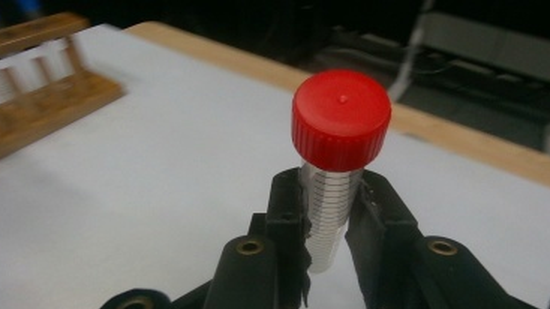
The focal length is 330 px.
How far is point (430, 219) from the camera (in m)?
0.314
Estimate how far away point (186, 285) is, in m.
0.249
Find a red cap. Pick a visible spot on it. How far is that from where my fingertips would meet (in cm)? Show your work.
Where the fingertips would meet: at (320, 198), depth ~ 11.2 cm
Red cap: at (340, 99), depth ~ 5.9 cm
Ahead = object depth - fingertip depth = 5.9 - 11.2 = -5.3 cm
Right of the fingertips ~ -0.1 cm
Down from the fingertips ~ -2.1 cm
Total distance = sqrt(ahead**2 + right**2 + down**2) = sqrt((-5.3)**2 + (-0.1)**2 + (-2.1)**2) = 5.7 cm
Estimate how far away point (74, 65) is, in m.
0.375
